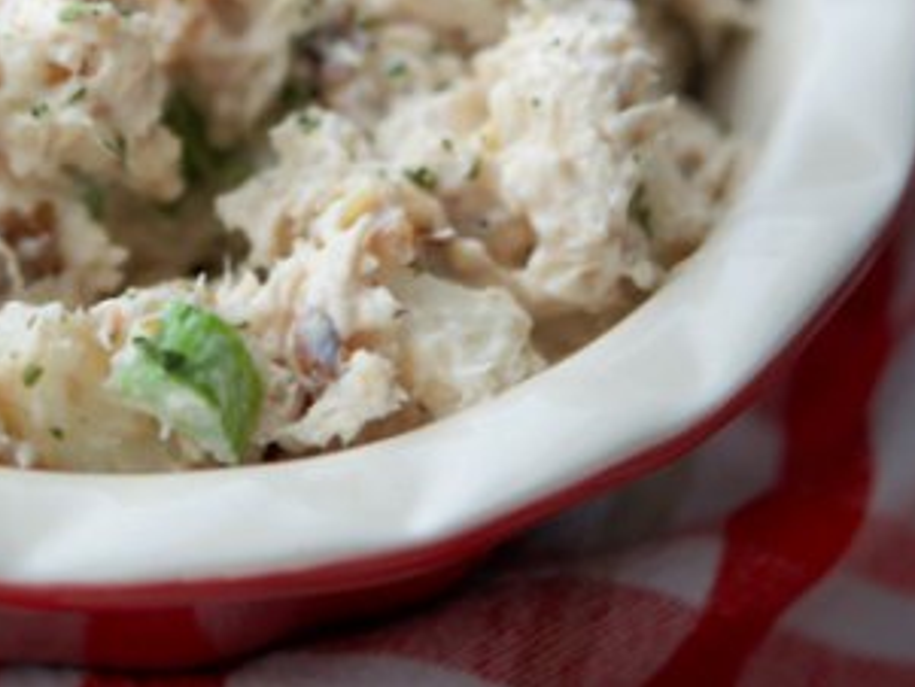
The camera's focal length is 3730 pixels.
The chopped celery piece at 196,381 is roughly 0.4 inches across.
Along the camera's viewing axis, the chopped celery piece at 196,381 is 12.4 inches out.
